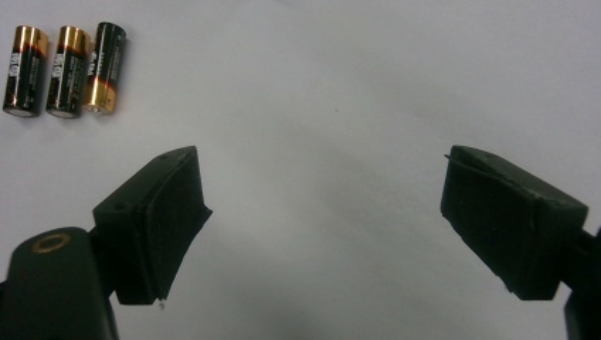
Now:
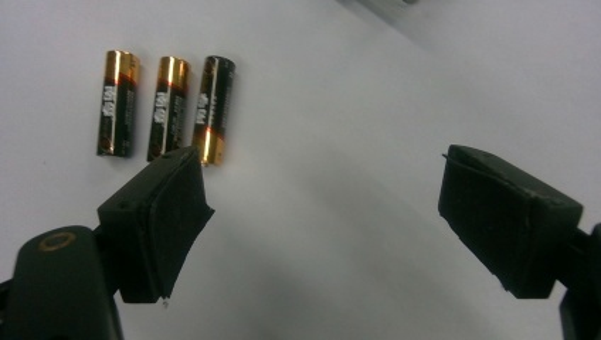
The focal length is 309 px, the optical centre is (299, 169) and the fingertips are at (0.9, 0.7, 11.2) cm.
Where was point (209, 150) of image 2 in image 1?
[96, 95]
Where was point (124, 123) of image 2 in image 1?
[28, 83]
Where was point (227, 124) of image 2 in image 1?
[117, 76]
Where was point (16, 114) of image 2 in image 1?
out of view
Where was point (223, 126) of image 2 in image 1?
[112, 77]
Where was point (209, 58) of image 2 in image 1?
[99, 25]
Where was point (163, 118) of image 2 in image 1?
[59, 73]
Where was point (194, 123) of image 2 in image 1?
[87, 76]
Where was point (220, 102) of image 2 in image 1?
[108, 57]
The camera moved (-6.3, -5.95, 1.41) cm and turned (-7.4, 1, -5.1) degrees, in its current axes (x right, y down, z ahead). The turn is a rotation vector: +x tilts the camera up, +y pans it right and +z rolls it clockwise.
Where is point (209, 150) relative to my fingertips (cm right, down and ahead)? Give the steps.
In image 1: (96, 95)
Lens distortion: small
Corrected for the turn = (96, 95) rotated by (7.4, -1, 5.1) degrees = (88, 31)
Shift in x = 88 - 209 = -121 px
Pixels from centre = 88 - 299 = -211 px
Depth = (focal length · move right - pixels from centre · move ahead) / shift = (309 · (-6.3) - (-211) · 1.41) / (-121) = (-1946.7 - (-297.51)) / (-121) = -1649.19 / (-121) = 13.6 cm
Right of the camera = (x - centre x) · depth / focal length = (209 - 299) · 13.6 / 309 = -4.0 cm
Down from the camera = (y - centre y) · depth / focal length = (150 - 169) · 13.6 / 309 = -0.8 cm
From the fingertips = (right, down, depth) - fingertips = (-4.0, -0.8, 13.6) - (0.9, 0.7, 11.2) = (-4.9, -1.5, 2.4) cm
Would closing now pinch that exact spot? no
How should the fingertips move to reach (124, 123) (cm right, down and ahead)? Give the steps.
In image 1: (28, 83)
Lens distortion: small
Corrected for the turn = (28, 83) rotated by (7.4, -1, 5.1) degrees = (15, 10)
Shift in y = 10 - 123 = -113 px
Pixels from centre = 10 - 169 = -159 px
Depth = (focal length · move down - pixels from centre · move ahead) / shift = (309 · (-5.95) - (-159) · 1.41) / (-113) = (-1838.55 - (-224.19)) / (-113) = -1614.36 / (-113) = 14.3 cm
Right of the camera = (x - centre x) · depth / focal length = (124 - 299) · 14.3 / 309 = -8.1 cm
Down from the camera = (y - centre y) · depth / focal length = (123 - 169) · 14.3 / 309 = -2.1 cm
From the fingertips = (right, down, depth) - fingertips = (-8.1, -2.1, 14.3) - (0.9, 0.7, 11.2) = (-9.0, -2.8, 3.1) cm
Would closing now pinch that exact spot? no
